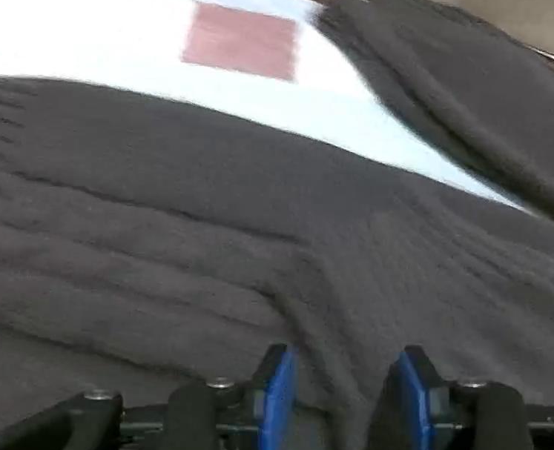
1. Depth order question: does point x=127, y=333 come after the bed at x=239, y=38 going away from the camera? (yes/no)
No
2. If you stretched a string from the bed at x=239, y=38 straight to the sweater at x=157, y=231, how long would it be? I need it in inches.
Close to 6.0 inches.
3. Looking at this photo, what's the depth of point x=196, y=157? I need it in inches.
Looks like 9.1 inches.
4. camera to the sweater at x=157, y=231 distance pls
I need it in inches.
Its depth is about 8.2 inches.
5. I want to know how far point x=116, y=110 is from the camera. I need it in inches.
9.3 inches, roughly.
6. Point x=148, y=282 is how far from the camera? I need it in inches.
Roughly 7.6 inches.
